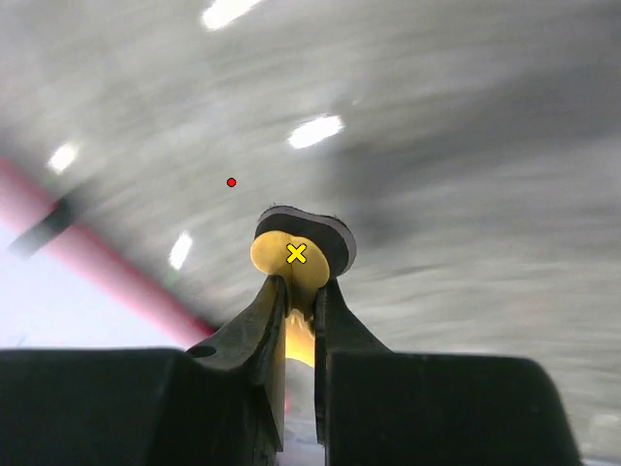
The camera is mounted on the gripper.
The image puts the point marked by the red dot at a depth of 200 mm.
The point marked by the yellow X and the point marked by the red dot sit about 97 mm from each other.
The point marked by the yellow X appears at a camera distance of 117 mm.
